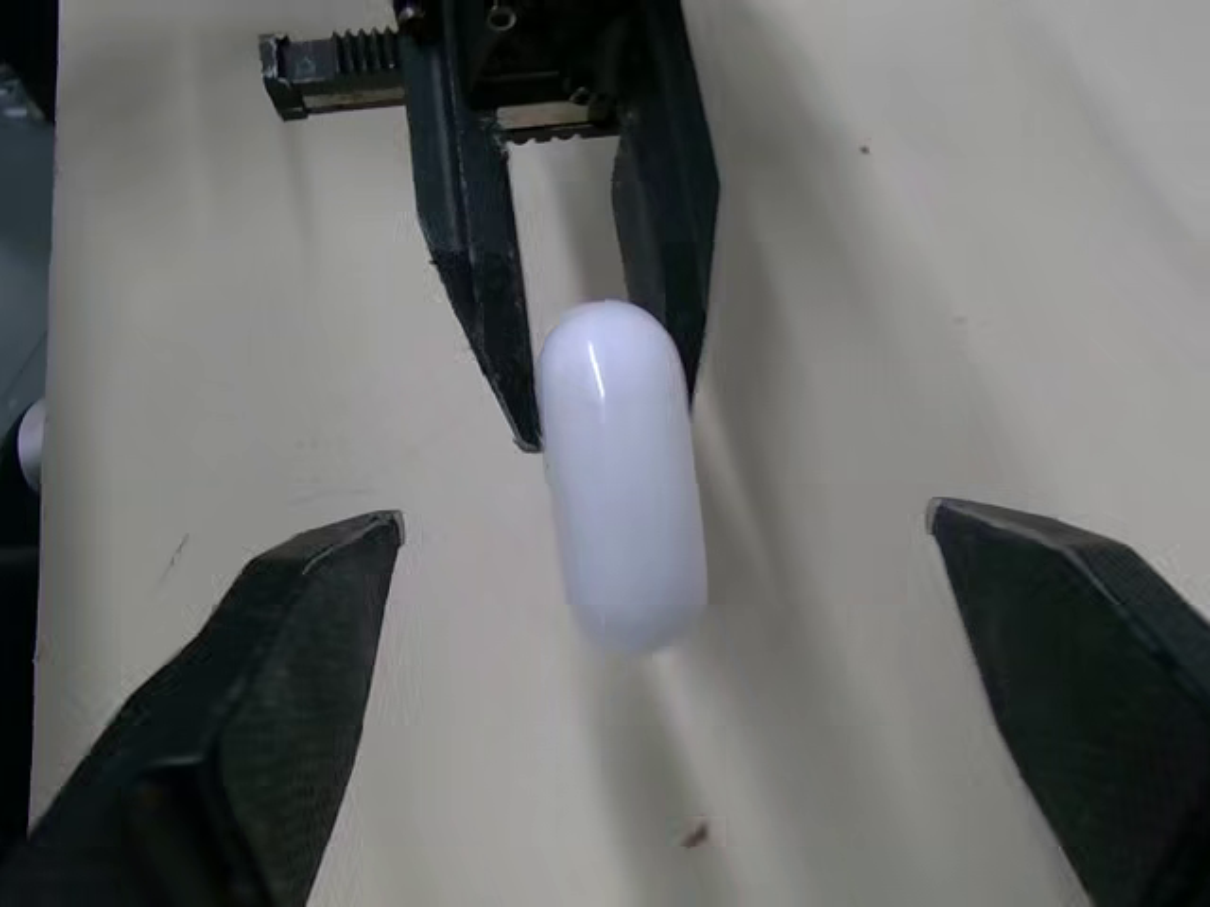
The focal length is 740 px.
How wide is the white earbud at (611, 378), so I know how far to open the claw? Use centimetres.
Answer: 1.9 centimetres
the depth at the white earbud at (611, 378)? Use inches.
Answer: 3.6 inches
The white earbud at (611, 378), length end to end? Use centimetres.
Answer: 4.6 centimetres
